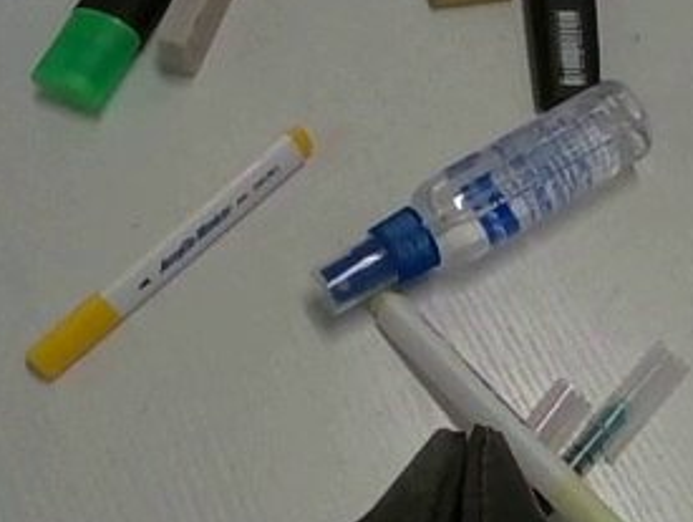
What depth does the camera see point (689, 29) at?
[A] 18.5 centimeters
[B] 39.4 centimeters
B
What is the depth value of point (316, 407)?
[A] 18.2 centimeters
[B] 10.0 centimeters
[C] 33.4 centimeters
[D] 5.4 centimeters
C
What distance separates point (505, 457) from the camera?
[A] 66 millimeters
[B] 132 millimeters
B
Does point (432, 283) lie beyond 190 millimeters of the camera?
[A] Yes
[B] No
A
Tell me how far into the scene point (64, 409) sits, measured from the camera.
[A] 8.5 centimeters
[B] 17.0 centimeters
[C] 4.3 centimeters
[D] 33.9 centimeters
D
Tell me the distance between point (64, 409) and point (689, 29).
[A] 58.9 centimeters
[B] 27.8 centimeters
B
